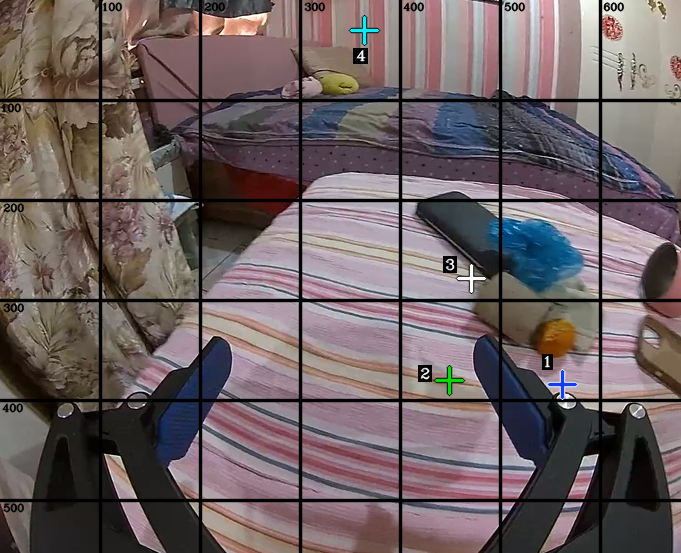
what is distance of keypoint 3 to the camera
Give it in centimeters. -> about 26.5 cm
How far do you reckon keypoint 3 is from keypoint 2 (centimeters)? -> about 11.6 cm
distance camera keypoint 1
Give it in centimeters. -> about 16.8 cm
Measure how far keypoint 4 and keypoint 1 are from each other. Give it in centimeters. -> about 299.4 cm
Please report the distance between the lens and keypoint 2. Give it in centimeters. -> about 18.7 cm
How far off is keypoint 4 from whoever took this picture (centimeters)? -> about 203.6 cm
